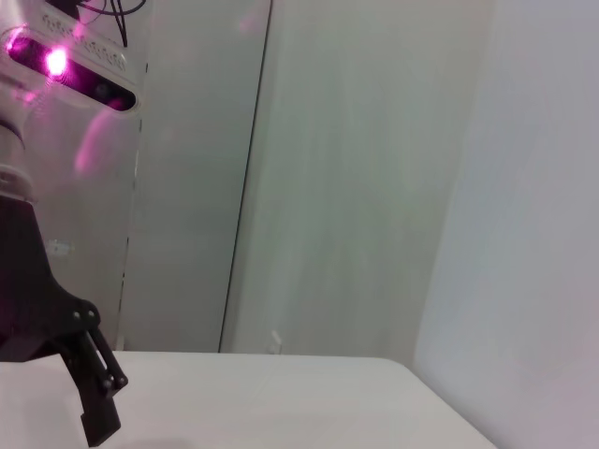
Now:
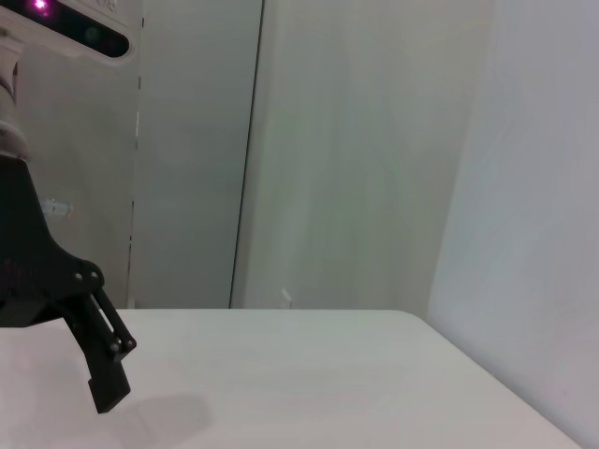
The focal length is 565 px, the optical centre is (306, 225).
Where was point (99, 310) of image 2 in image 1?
[94, 347]
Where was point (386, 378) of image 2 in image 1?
[370, 423]
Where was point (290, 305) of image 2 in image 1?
[280, 348]
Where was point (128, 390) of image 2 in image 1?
[119, 426]
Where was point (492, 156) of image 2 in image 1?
[476, 209]
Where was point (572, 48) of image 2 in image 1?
[550, 111]
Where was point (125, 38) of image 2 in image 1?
[133, 94]
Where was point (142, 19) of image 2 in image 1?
[146, 64]
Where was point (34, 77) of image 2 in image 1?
[38, 117]
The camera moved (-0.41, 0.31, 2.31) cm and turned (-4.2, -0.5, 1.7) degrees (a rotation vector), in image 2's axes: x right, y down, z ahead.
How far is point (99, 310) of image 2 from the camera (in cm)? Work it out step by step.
Match in image 1: (94, 347)
Lens distortion: small
Corrected for the turn = (94, 347) rotated by (4.2, 0.5, -1.7) degrees = (105, 310)
Parallax in x = 105 - 99 = 6 px, too small to triangulate
Estimated depth ≈ 31.7 cm
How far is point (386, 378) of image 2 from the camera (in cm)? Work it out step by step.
Match in image 1: (370, 423)
Lens distortion: small
Corrected for the turn = (370, 423) rotated by (4.2, 0.5, -1.7) degrees = (379, 376)
Parallax in x = 379 - 386 = -7 px, too small to triangulate
Estimated depth ≈ 56.2 cm
